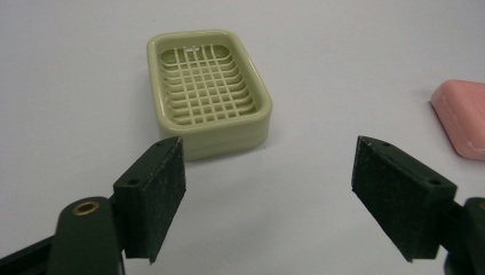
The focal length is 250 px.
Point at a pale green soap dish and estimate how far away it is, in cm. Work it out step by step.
Position in the image: (208, 95)
Edge pixels: (155, 101), (261, 81)
Apparent span = sqrt((261 - 155)^2 + (101 - 81)^2) = 108 px
Physical span ≈ 8.3 cm
Depth = focal length * physical span / apparent span = 250 * 8.3 / 108 = 19.2 cm
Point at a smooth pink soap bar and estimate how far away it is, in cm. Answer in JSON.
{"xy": [462, 117], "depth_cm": 20.7}
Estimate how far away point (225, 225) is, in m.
0.157
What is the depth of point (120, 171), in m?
0.173
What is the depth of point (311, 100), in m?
0.236
